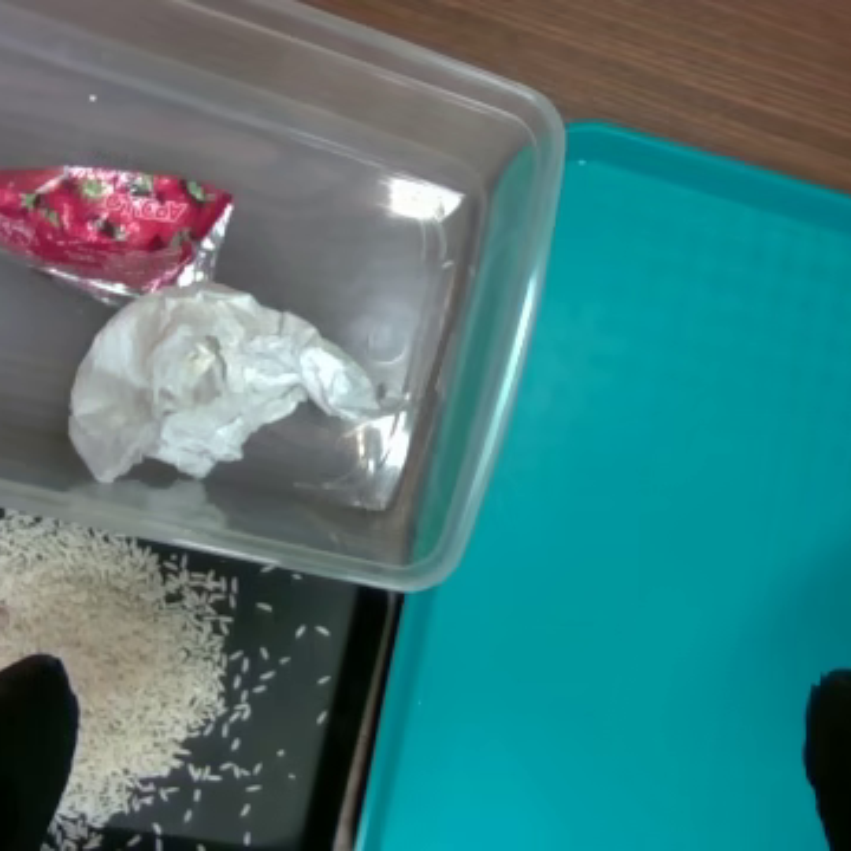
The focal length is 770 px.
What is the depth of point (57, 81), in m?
0.339
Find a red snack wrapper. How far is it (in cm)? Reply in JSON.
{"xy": [114, 228], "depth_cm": 32.7}
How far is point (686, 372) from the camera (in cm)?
39.6
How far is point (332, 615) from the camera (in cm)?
36.8
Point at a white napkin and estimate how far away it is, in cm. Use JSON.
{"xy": [202, 367], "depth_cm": 32.3}
